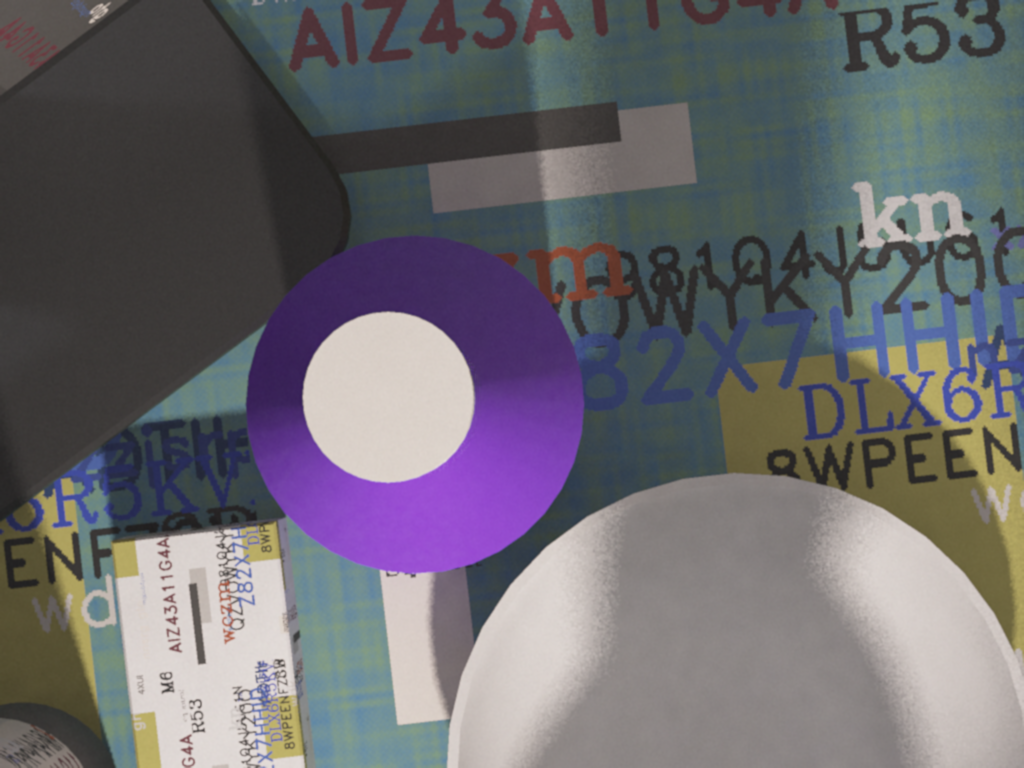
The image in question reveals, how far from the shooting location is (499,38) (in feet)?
2.37

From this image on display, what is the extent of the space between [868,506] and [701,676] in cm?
7.9

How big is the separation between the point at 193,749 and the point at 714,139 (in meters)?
0.24

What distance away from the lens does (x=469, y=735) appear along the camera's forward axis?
684 millimetres

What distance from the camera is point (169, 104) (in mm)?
712

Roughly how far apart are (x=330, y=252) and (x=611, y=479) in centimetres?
10.9

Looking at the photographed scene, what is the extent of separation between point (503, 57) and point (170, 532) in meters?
0.17

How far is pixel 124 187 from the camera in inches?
28.01

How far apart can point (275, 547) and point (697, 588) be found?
127mm

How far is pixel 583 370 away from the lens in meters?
0.72

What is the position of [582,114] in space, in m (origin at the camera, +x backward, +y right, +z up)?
(-0.722, 0.021, 0.082)

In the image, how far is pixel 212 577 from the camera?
685 millimetres

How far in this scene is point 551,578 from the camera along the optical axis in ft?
2.26

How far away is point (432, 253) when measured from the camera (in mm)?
524

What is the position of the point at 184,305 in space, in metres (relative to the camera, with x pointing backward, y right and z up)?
(-0.711, -0.098, 0.023)

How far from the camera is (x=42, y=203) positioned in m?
0.71

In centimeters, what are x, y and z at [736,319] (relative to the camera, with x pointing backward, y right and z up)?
(-72.1, 6.8, 2.0)

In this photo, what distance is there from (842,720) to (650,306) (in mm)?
137
